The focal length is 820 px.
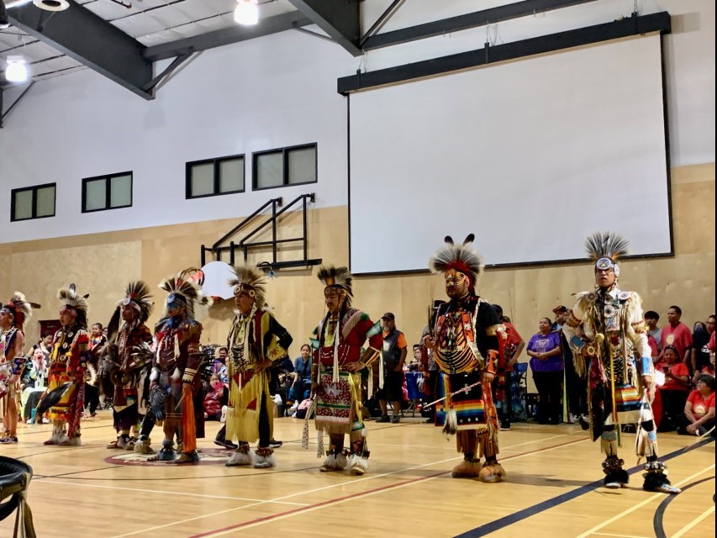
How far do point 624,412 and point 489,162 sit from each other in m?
7.13

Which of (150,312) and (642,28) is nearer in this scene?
(150,312)

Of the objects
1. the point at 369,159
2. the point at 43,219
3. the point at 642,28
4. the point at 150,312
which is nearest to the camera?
the point at 150,312

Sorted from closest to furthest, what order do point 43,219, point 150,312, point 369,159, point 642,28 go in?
point 150,312
point 642,28
point 369,159
point 43,219

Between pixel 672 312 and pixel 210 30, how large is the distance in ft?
30.5

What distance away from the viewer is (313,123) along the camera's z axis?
13436mm

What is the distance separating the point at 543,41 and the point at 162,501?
8774mm

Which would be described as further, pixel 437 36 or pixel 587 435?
pixel 437 36

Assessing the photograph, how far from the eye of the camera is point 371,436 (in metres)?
8.76

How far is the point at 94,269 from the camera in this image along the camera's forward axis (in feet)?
52.3

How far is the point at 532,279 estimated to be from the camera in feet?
37.1

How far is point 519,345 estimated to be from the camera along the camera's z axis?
9.91 meters

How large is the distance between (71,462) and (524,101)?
7.77 meters

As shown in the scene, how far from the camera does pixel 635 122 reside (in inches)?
421

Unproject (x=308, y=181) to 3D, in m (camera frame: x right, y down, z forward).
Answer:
(-0.82, -1.42, 13.43)

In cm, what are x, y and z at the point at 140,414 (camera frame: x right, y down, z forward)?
(-203, 136, 767)

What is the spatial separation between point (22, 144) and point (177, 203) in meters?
4.53

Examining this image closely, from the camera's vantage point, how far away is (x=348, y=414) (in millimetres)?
6008

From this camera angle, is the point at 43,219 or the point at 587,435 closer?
the point at 587,435

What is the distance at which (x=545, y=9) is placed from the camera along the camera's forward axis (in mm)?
11481

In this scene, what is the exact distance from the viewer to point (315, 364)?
634 cm

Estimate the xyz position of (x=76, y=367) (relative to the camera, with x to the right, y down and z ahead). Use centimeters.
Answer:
(-272, 95, 791)

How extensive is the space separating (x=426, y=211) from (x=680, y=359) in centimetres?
439
